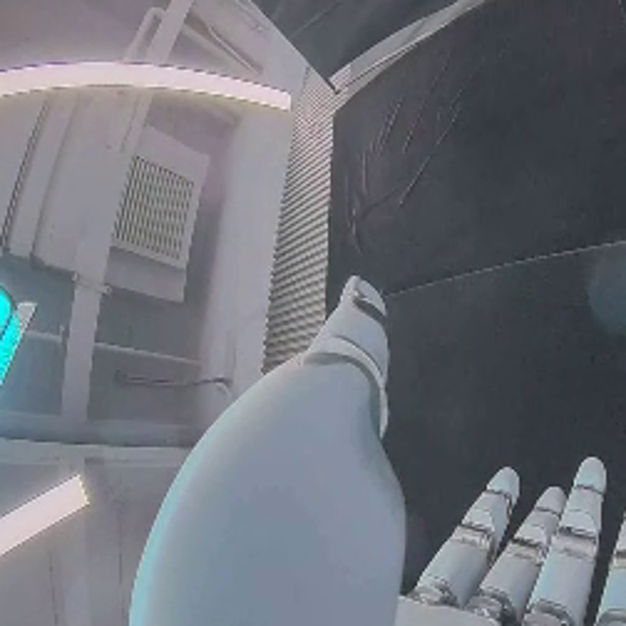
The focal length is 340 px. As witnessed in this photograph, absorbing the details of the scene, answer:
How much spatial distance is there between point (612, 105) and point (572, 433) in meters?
0.584

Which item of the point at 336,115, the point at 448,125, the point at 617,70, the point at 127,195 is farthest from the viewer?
the point at 127,195

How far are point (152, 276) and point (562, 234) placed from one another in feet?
6.575

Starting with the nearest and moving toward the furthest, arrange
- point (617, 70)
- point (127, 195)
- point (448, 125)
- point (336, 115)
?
point (617, 70) < point (448, 125) < point (336, 115) < point (127, 195)

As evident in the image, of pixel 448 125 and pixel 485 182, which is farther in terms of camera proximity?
pixel 448 125

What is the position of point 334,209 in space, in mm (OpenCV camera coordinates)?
(77, -334, 1372)

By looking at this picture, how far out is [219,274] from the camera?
79.19 inches

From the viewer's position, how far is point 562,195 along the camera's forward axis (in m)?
0.592

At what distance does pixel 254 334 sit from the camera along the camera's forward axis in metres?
1.805

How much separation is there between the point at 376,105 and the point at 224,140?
1.351 meters

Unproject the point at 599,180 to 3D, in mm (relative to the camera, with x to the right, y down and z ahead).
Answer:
(556, -257, 521)

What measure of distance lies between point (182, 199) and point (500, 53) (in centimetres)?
177.7

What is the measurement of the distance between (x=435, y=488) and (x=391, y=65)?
1231 millimetres

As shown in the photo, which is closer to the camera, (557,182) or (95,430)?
(557,182)

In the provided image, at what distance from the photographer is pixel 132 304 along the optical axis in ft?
6.334

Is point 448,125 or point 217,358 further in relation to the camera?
point 217,358

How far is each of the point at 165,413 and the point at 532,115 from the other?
6.877 feet

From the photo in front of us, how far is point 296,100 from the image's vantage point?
2014 mm

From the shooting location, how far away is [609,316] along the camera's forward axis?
1.537ft

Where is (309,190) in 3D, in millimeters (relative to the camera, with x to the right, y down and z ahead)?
(-28, -463, 1603)

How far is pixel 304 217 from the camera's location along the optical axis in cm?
158.8

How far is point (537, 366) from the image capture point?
0.577 metres

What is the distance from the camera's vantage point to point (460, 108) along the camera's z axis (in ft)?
2.905
